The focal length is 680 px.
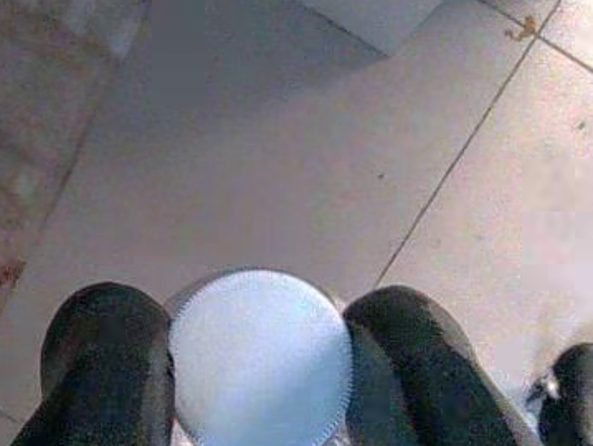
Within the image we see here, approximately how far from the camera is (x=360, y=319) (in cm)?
9.7

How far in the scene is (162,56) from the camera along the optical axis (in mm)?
634

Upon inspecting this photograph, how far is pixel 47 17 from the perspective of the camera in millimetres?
625

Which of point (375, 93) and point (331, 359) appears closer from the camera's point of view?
point (331, 359)

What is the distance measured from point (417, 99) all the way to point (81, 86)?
31.5 cm

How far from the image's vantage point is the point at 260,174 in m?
0.640

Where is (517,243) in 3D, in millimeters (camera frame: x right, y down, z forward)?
(205, 21, 658)

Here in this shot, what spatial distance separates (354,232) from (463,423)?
1.900 ft

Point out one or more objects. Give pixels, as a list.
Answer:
- clear bottle [258,389]

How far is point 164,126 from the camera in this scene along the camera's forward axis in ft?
2.086

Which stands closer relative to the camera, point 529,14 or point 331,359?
point 331,359

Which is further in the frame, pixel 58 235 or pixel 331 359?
pixel 58 235

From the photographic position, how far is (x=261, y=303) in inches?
3.87

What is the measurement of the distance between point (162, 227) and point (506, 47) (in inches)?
14.06

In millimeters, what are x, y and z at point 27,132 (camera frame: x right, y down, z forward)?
(-260, -88, 628)

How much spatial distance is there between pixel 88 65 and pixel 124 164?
3.89 inches

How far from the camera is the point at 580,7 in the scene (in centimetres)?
66.0

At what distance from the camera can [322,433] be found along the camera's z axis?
0.094m
